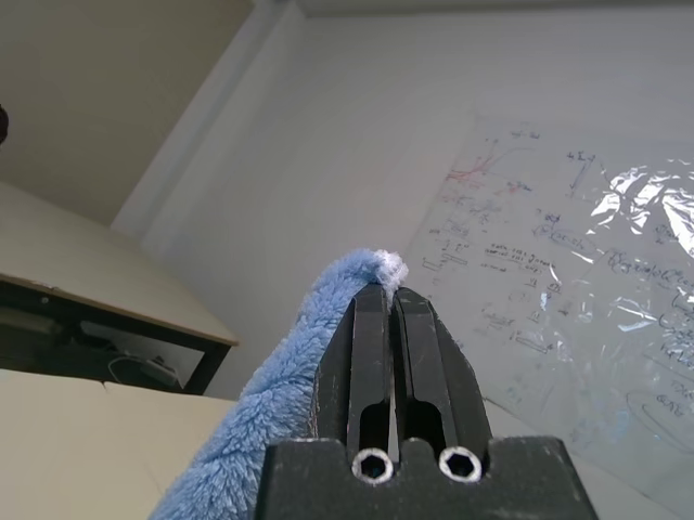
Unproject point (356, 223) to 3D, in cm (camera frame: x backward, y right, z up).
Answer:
(-187.9, 6.2, 16.4)

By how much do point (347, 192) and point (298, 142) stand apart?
530 mm

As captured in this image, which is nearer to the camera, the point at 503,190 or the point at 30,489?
the point at 30,489

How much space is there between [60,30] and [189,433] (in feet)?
7.116

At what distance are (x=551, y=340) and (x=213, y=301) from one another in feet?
5.177

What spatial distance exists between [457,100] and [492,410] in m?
1.272

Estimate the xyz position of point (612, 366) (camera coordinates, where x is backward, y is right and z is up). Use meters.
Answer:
(-1.176, 0.747, -0.292)

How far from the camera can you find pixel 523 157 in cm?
156.8

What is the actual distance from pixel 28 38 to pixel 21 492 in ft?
7.369

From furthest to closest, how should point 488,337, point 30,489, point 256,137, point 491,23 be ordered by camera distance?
1. point 256,137
2. point 491,23
3. point 488,337
4. point 30,489

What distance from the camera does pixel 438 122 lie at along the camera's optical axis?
6.057 ft

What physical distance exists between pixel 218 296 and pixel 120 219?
2.824ft

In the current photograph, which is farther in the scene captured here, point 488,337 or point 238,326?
point 238,326

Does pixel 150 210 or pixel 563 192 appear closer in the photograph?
pixel 563 192

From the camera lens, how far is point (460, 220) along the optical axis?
5.276 feet

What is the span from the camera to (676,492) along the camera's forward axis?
3.317ft

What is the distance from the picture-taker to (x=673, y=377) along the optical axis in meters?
1.097

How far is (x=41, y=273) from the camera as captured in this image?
43.89 inches

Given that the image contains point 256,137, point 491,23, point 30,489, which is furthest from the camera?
point 256,137

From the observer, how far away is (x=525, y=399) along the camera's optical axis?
1.258m

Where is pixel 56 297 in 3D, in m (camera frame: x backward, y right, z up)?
(-1.078, -0.726, -0.092)

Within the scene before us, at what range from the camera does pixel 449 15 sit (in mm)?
2064

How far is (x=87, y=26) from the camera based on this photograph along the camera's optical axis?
2090mm
